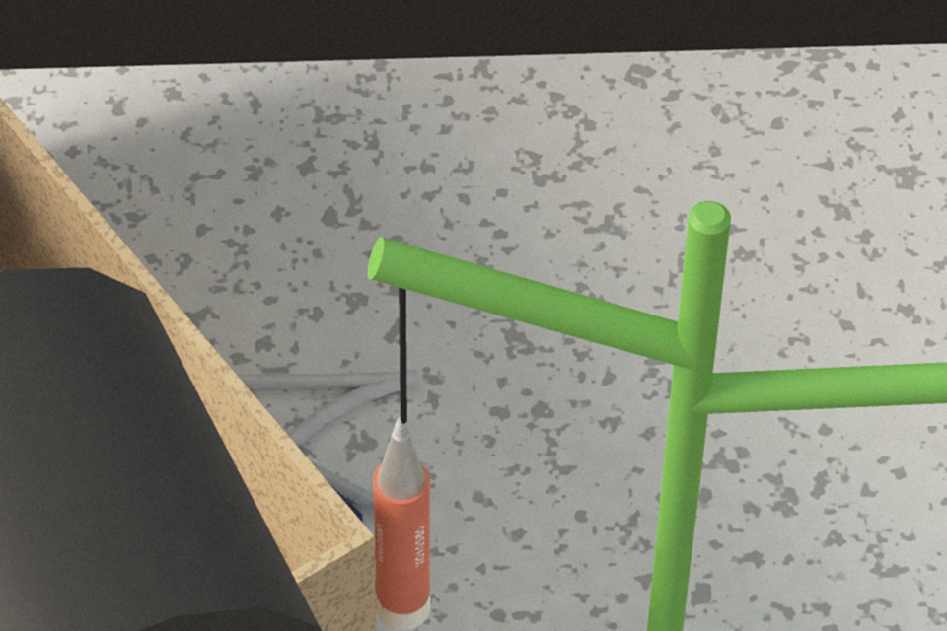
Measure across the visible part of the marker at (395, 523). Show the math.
Real span ≈ 1.9 cm
Edges: (374, 523), (429, 523)
Span in the image = 429 - 374 = 55 px
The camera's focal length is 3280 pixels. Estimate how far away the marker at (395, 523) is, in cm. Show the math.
Distance = focal length * real span / span in the image = 3280 * 1.9 / 55 = 113.3 cm
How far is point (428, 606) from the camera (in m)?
1.15
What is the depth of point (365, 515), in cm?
134.0
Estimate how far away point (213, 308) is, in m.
1.40
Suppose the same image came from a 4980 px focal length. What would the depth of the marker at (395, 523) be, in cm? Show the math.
Distance = focal length * real span / span in the image = 4980 * 1.9 / 55 = 172.0 cm
